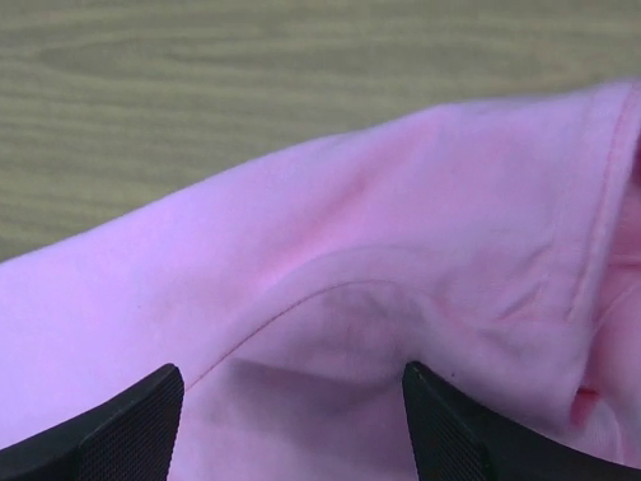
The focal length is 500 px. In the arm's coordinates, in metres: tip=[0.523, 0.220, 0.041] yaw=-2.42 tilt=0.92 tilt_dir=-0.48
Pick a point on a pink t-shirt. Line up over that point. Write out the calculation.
Pink t-shirt: pixel (489, 241)
Spot straight below the gripper: (312, 366)
Gap right in the image: about 0.054 m
Gap up in the image: about 0.037 m
Image right, in the arm's axes = (cos(yaw), sin(yaw)) = (cos(-2.42), sin(-2.42)) = (-0.751, -0.661)
Image up, in the arm's axes = (-sin(yaw), cos(yaw)) = (0.661, -0.751)
Move = gap right * image right + gap up * image up = 0.054 * (-0.751, -0.661) + 0.037 * (0.661, -0.751) = (-0.016, -0.063) m
Target = tip + move = (0.523, 0.220) + (-0.016, -0.063) = (0.507, 0.157) m
Distance to move = sqrt((-0.016)^2 + (-0.063)^2) = 0.065 m
Lined up to begin with (within 0.02 m)? 0.065 >= 0.02, so no
